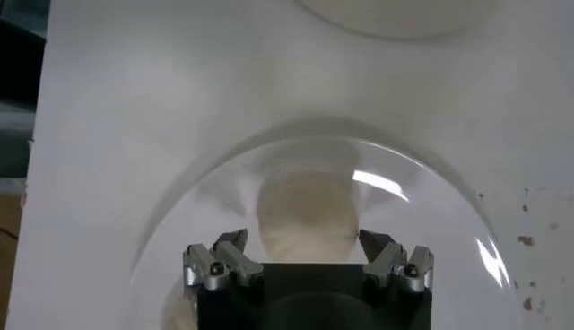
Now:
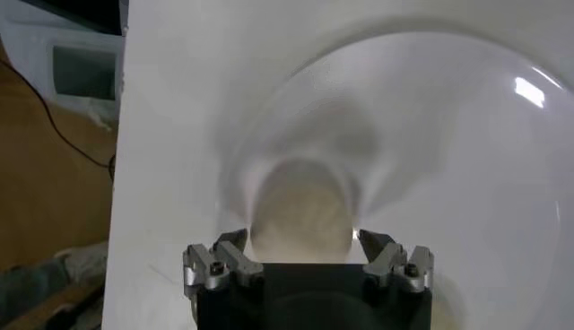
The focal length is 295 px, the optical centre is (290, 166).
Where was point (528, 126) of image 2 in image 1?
[414, 209]
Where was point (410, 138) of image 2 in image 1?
[311, 229]
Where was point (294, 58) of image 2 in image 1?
[197, 161]
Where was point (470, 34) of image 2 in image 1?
[354, 130]
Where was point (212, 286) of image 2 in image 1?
on the gripper
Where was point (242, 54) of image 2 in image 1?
[146, 160]
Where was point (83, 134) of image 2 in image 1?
[15, 216]
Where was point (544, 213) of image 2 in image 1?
[443, 288]
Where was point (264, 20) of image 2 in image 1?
[166, 127]
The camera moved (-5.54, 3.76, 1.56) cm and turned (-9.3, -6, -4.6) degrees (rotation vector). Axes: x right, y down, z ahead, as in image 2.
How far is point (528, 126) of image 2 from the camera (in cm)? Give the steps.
In image 1: (414, 209)
Lens distortion: small
Without the rotation = (414, 209) rotated by (9.3, 6, 4.6) degrees = (448, 173)
Shift in x = 448 - 528 = -80 px
Pixels from centre = 448 - 290 = 158 px
Depth = (focal length · move right - pixels from centre · move ahead) / shift = (295 · (-5.54) - 158 · 1.56) / (-80) = (-1634.3 - 246.48) / (-80) = -1880.78 / (-80) = 23.5 cm
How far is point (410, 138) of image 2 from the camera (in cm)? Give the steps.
In image 1: (311, 229)
Lens distortion: small
Without the rotation = (311, 229) rotated by (9.3, 6, 4.6) degrees = (338, 183)
Shift in x = 338 - 410 = -72 px
Pixels from centre = 338 - 290 = 48 px
Depth = (focal length · move right - pixels from centre · move ahead) / shift = (295 · (-5.54) - 48 · 1.56) / (-72) = (-1634.3 - 74.88) / (-72) = -1709.18 / (-72) = 23.7 cm
